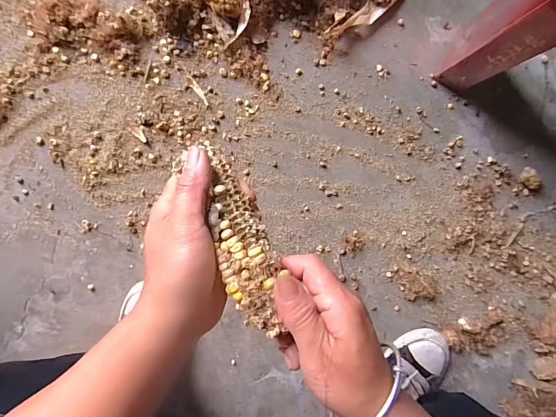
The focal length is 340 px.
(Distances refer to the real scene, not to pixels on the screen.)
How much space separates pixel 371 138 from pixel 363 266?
0.676ft

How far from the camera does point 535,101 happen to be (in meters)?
0.52

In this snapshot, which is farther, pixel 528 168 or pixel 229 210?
pixel 528 168

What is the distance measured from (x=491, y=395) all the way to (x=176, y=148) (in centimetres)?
66.7

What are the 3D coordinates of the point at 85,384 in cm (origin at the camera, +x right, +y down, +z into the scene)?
(-10.5, 9.6, 19.5)

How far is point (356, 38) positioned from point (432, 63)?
4.98 inches

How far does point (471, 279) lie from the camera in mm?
550

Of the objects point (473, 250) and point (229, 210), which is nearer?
point (229, 210)

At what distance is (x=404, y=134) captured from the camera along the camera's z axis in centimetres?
52.1

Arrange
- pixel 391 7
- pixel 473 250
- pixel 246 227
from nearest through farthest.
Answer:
pixel 246 227, pixel 391 7, pixel 473 250

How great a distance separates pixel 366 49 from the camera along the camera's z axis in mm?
510

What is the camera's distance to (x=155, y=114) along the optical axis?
0.52 m

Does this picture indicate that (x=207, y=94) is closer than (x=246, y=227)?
No

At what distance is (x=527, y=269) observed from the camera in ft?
1.80

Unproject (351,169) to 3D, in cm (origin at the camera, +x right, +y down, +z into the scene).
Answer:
(11.8, -6.3, 52.9)

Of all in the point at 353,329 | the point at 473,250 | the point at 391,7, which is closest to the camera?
the point at 353,329

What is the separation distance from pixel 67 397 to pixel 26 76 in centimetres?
51.2

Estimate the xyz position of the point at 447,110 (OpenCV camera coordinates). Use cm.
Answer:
(26.9, -15.6, 51.6)

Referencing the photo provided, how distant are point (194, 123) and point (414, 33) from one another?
1.214 feet

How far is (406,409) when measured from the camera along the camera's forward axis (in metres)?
0.21

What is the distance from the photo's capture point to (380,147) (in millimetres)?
524

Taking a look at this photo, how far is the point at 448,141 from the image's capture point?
0.52m

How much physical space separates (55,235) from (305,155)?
40.6 cm
